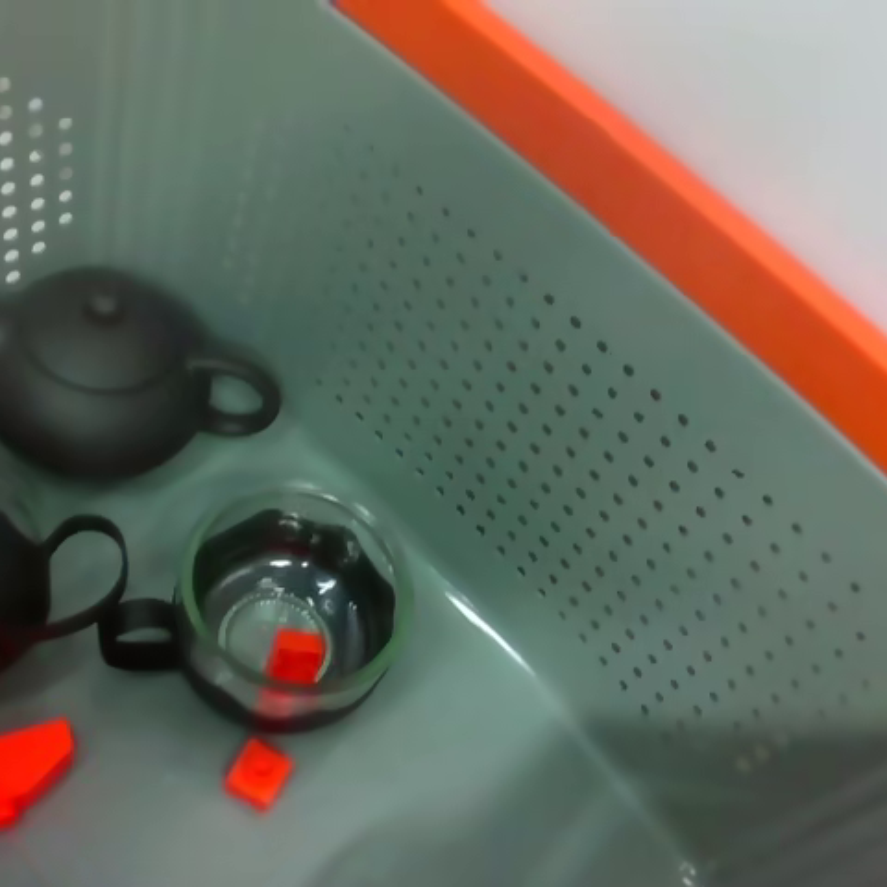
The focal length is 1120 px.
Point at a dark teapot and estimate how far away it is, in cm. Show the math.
Position in the image: (91, 368)
Endpoints: (97, 271), (139, 472)
Apparent span = √((139 - 97)² + (472 - 271)²) = 205 px
Real span ≈ 7.3 cm
Distance = focal length × real span / apparent span = 1120 × 7.3 / 205 = 39.9 cm
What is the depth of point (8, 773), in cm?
32.5
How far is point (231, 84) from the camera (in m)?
0.349
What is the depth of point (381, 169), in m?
0.328
